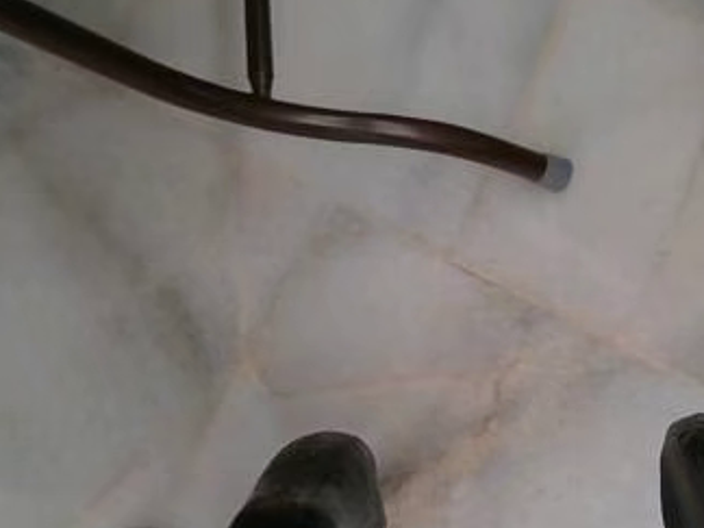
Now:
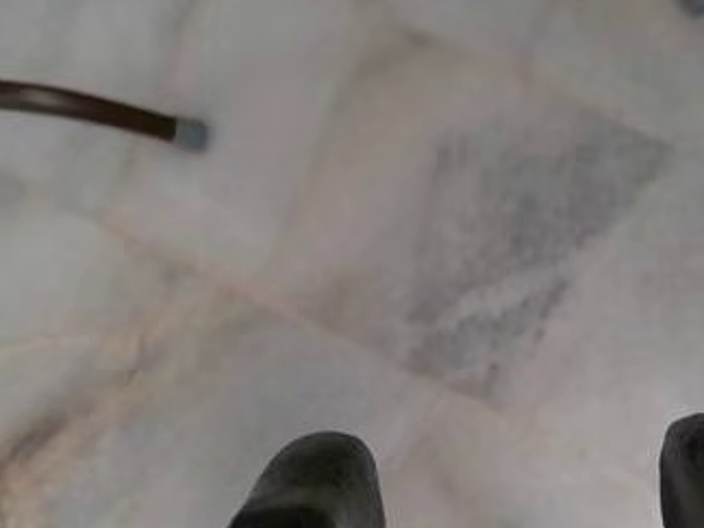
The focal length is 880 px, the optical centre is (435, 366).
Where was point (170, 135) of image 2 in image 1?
[538, 171]
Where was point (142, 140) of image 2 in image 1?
[494, 175]
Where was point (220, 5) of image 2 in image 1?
[575, 37]
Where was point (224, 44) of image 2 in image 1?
[581, 78]
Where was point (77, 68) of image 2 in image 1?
[421, 99]
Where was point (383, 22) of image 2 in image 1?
out of view
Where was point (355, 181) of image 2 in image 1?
out of view
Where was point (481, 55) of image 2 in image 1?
out of view
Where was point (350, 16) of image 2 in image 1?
out of view
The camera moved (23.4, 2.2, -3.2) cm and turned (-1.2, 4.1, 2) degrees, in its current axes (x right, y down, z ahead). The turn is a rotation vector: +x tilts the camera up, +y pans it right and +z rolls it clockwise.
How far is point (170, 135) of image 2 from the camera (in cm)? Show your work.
In image 1: (538, 171)
Lens distortion: small
Without the rotation = (538, 171) rotated by (1.2, -4.1, -2) degrees = (468, 150)
Parallax in x = 468 - 170 = 298 px
Pixels from centre = 468 - 435 = 33 px
Depth = (focal length · move right - pixels from centre · move ahead) / parallax = (880 · 23.4 - 33 · (-3.2)) / 298 = (20592 - (-105.6)) / 298 = 20697.6 / 298 = 69.5 cm
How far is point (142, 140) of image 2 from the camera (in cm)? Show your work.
In image 1: (494, 175)
Lens distortion: small
Without the rotation = (494, 175) rotated by (1.2, -4.1, -2) degrees = (424, 155)
Parallax in x = 424 - 142 = 282 px
Pixels from centre = 424 - 435 = -11 px
Depth = (focal length · move right - pixels from centre · move ahead) / parallax = (880 · 23.4 - (-11) · (-3.2)) / 282 = (20592 - 35.2) / 282 = 20556.8 / 282 = 72.9 cm
